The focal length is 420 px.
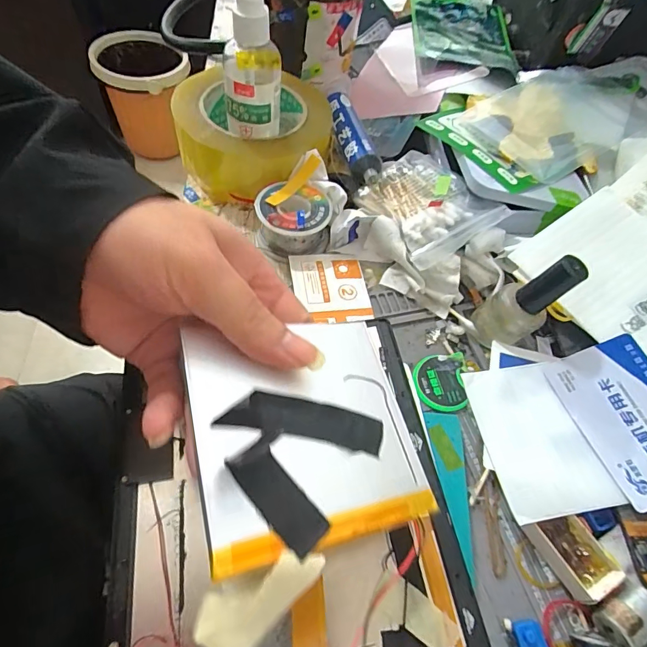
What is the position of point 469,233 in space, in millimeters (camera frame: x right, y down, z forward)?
(100, -61, 288)

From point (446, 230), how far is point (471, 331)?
0.071m

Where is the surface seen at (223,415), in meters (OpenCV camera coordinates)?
(-0.038, 0.035, 0.162)

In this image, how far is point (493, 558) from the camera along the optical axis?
21.7cm

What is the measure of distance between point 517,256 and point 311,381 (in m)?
0.186

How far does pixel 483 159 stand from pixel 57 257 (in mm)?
278

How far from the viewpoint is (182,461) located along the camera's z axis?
0.703ft

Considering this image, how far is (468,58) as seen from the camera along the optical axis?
376mm

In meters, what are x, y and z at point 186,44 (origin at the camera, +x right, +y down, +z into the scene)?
(-0.145, -0.297, 0.450)

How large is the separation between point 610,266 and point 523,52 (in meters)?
0.286

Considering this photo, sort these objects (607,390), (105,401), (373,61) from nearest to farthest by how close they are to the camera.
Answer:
(607,390) < (373,61) < (105,401)

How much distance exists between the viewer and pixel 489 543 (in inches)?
8.69

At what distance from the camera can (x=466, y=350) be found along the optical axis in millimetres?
280

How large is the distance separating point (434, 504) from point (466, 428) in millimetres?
82

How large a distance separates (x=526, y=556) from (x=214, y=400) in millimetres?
180

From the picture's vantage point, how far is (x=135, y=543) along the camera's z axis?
0.195 metres

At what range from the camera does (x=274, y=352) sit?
6.96 inches

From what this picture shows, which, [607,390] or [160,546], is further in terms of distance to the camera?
[607,390]

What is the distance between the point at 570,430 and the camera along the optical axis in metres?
0.237

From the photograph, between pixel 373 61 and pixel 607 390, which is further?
pixel 373 61

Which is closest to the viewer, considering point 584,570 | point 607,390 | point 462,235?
point 584,570

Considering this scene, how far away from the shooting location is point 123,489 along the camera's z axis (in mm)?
206

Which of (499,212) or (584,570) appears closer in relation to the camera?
(584,570)
